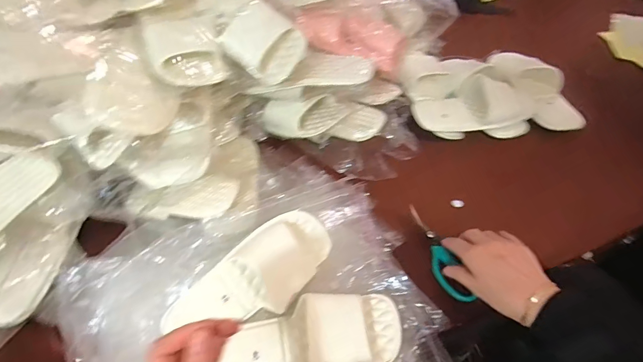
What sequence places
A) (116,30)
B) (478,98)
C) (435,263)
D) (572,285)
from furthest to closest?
1. (478,98)
2. (116,30)
3. (435,263)
4. (572,285)

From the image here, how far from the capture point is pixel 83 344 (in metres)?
0.45

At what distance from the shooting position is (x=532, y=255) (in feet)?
1.34

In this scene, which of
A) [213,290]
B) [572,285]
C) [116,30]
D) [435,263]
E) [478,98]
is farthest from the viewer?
[478,98]

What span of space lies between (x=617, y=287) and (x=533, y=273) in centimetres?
10.2

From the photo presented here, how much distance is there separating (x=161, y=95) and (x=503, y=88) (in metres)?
0.58

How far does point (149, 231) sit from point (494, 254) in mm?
507

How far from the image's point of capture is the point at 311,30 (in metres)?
0.64

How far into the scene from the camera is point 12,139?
50.8 centimetres

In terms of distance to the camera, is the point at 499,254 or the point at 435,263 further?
the point at 435,263

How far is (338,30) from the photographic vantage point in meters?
0.64

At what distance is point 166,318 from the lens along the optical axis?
1.464 ft

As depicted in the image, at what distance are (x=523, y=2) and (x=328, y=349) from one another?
105.8cm

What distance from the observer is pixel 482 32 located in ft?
3.39

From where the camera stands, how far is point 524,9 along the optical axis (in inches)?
39.95

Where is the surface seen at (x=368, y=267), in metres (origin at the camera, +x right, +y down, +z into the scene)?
(0.067, 0.123, 0.517)

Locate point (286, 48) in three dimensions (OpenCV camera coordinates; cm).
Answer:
(-5.2, -19.7, 54.9)

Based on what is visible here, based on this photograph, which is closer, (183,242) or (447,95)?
(183,242)

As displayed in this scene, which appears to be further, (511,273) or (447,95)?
(447,95)

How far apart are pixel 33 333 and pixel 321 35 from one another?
0.62 metres

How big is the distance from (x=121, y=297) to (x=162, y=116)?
233 mm

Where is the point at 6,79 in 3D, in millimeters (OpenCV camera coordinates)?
(-382, -123, 448)

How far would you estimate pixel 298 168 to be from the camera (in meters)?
0.61
